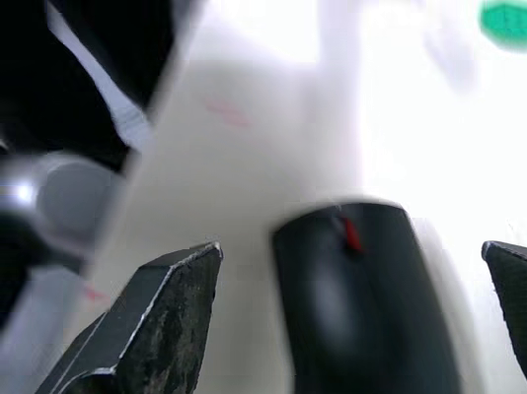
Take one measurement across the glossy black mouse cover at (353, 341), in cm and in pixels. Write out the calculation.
True size ≈ 5.8 cm
Opposite edges: (291, 350), (446, 329)
Size in pixels = sqrt((446 - 291)^2 + (350 - 329)^2) = 156 px
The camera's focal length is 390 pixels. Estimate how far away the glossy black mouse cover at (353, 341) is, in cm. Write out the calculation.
Distance = focal length * true size / size in pixels = 390 * 5.8 / 156 = 14.5 cm
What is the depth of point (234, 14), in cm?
25.9
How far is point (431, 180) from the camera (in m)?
0.199
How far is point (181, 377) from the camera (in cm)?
7.1
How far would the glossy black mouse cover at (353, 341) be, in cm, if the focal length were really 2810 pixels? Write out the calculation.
Distance = focal length * true size / size in pixels = 2810 * 5.8 / 156 = 104.5 cm
